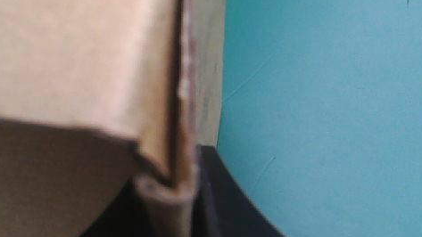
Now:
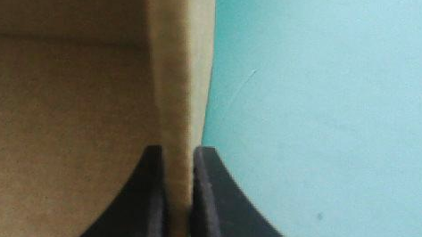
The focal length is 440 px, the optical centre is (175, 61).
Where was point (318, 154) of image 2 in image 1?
out of view
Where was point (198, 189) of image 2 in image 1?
on the gripper
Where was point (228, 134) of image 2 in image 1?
hidden
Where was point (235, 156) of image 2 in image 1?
out of view
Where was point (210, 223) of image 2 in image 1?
on the gripper
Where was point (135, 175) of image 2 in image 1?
on the gripper
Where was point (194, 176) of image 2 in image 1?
on the gripper
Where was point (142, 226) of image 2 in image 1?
on the gripper
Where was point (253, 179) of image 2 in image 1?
out of view
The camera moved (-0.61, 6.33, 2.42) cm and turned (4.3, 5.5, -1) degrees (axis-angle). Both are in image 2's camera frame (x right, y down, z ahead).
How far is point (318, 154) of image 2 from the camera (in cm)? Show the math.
In image 1: out of view, so can't triangulate
Estimated depth ≈ 18.1 cm
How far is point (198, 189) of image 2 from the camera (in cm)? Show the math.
In image 1: it moves with the camera, so can't triangulate
Estimated depth ≈ 9.6 cm
